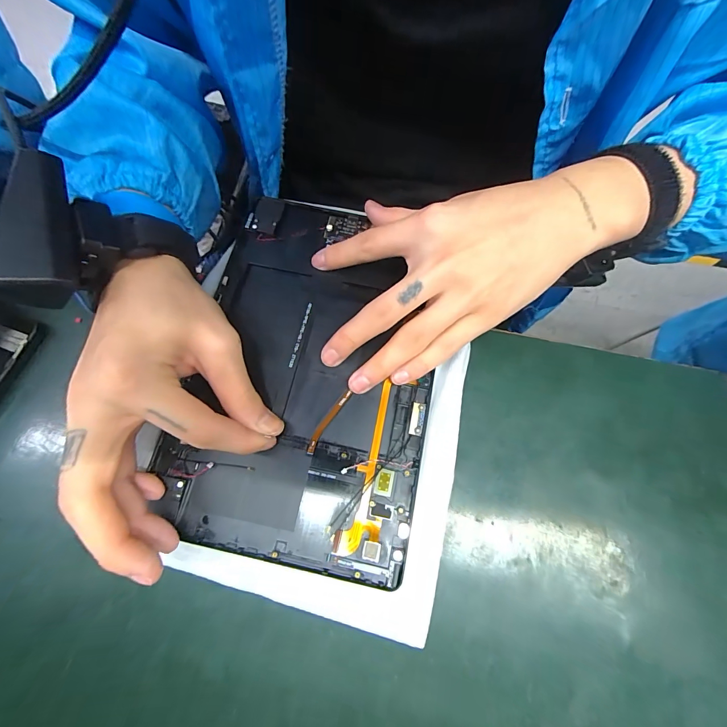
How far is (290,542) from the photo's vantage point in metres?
0.196

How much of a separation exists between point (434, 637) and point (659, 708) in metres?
0.115

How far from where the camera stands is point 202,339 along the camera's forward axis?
18.2 centimetres

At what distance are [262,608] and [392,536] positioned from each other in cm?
7.9

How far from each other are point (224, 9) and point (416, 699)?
14.88 inches

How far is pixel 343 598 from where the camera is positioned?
0.614 feet

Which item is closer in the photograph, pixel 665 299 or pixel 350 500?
pixel 350 500

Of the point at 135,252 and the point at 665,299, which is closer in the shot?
the point at 135,252

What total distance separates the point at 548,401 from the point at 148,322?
9.29 inches

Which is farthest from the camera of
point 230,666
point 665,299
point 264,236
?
point 665,299

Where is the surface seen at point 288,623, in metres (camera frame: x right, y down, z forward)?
(-0.040, 0.138, 0.186)

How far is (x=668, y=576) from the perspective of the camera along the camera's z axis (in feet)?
0.632

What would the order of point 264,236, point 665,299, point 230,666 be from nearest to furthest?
point 230,666
point 264,236
point 665,299

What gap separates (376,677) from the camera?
17.8 cm

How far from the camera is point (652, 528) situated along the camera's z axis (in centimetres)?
20.0

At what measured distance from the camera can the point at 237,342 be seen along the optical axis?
0.196 m

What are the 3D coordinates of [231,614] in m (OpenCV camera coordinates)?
(-0.070, 0.133, 0.186)

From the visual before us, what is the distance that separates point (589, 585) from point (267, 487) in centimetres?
18.7

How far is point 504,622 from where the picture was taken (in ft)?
0.612

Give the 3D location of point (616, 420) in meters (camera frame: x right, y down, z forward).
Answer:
(0.163, 0.036, 0.225)

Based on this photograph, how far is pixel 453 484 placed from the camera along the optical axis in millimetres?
206

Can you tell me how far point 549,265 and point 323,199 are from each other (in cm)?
24.3
